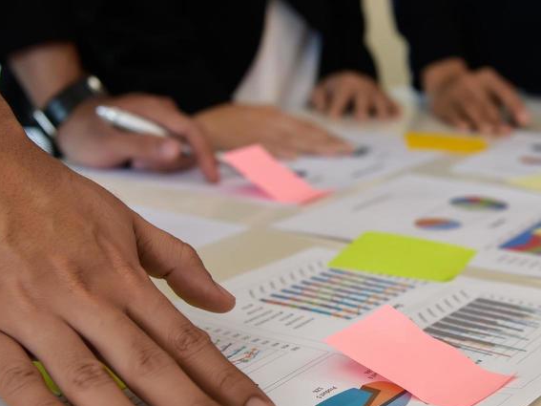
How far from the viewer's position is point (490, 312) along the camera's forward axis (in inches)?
23.4

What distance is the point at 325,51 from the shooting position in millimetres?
1667

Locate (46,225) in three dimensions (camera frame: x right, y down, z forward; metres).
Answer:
(-0.13, 0.01, 0.50)

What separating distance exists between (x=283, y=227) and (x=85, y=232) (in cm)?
34

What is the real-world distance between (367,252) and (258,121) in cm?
49

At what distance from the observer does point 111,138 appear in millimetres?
1074

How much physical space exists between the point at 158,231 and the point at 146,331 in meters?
0.08

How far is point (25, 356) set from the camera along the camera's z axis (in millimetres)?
465

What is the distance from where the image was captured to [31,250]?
0.49m

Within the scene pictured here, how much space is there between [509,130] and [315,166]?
0.40 metres

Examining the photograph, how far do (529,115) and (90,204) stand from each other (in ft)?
3.33

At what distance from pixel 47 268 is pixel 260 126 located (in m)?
0.71

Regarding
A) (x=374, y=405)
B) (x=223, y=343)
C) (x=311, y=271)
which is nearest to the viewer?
(x=374, y=405)

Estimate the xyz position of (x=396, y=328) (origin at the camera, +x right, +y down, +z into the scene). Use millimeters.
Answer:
(82, 81, 539)

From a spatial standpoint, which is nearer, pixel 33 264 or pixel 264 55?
pixel 33 264

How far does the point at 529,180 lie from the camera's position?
39.7 inches

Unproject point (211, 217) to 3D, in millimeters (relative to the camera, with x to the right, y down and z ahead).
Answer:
(-58, 15, 873)

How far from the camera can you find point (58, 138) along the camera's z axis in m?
1.14

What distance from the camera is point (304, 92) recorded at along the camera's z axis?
5.62 feet

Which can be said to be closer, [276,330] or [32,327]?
[32,327]

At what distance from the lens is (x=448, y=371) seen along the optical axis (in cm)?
49

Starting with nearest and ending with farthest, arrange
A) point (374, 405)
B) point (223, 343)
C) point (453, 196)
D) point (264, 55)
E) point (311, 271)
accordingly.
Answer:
point (374, 405) → point (223, 343) → point (311, 271) → point (453, 196) → point (264, 55)
